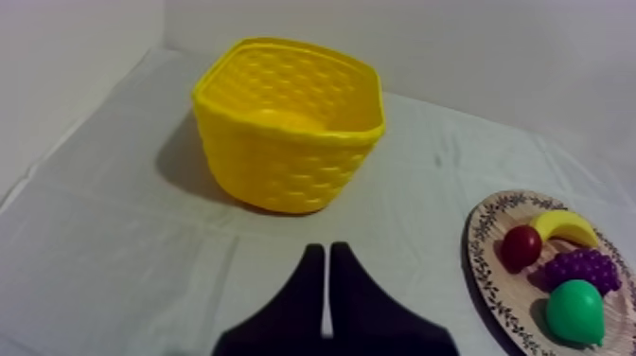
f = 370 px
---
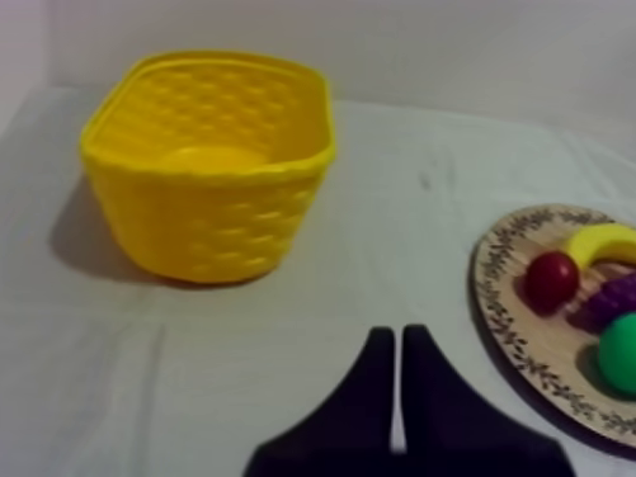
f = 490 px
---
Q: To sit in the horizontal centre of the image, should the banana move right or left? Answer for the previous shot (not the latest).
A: left
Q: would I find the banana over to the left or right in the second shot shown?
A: right
